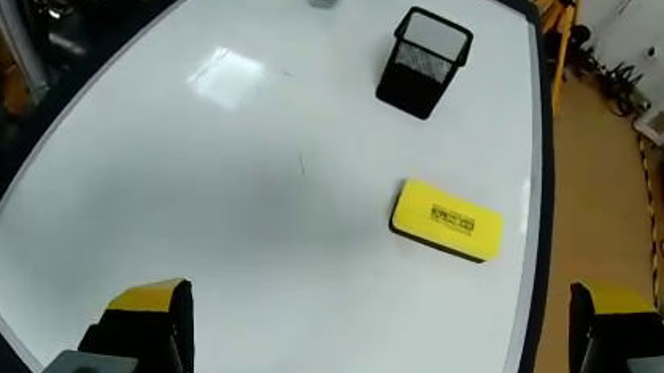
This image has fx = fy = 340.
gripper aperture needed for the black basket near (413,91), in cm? 6.9 centimetres
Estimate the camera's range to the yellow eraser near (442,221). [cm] 30.3 centimetres
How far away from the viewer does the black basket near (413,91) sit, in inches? 15.1 inches
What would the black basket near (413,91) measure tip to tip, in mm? 118 millimetres
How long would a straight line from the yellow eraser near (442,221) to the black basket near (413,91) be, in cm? 15.6 centimetres
